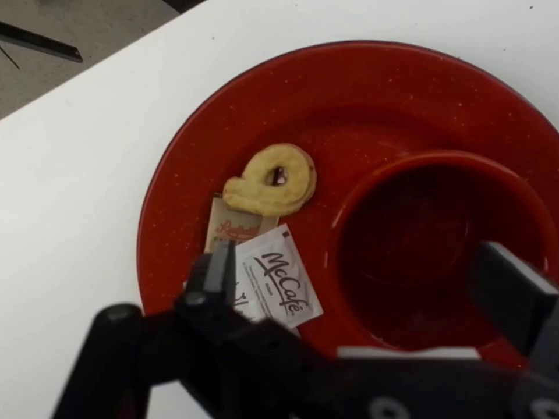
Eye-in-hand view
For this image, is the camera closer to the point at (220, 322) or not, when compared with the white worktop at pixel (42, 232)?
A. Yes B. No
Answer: A
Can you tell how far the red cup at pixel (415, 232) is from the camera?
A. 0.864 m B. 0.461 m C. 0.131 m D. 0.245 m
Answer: D
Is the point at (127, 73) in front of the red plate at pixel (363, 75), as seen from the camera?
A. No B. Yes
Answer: A
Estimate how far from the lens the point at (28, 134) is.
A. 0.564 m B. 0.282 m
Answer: B
